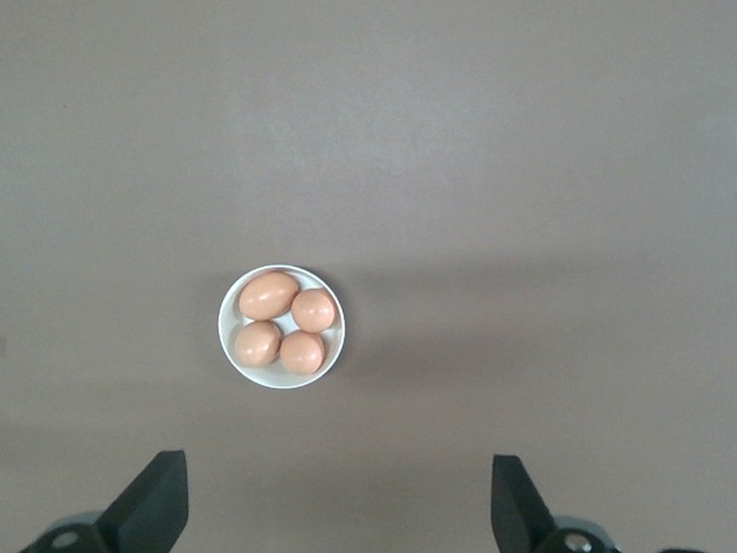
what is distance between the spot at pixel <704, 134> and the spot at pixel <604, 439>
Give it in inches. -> 12.6 inches
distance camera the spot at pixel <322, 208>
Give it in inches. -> 20.4 inches
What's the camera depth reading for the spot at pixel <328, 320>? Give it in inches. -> 19.0 inches
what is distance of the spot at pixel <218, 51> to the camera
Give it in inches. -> 19.8 inches
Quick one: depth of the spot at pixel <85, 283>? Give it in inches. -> 21.2 inches
